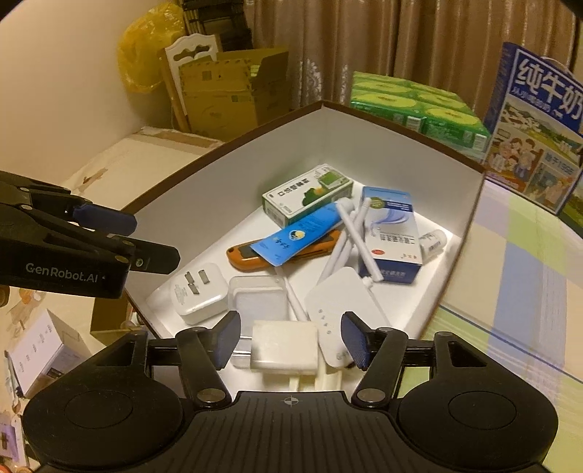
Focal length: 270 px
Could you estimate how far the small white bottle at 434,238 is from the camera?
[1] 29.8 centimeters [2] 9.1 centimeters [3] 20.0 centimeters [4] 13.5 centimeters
1
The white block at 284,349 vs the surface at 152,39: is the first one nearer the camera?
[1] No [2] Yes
2
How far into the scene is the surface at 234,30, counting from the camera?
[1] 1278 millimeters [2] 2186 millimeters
1
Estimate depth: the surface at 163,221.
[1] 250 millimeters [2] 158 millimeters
1
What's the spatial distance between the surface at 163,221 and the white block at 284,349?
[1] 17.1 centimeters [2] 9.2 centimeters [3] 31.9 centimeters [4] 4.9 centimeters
1
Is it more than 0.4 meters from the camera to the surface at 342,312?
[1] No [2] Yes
1
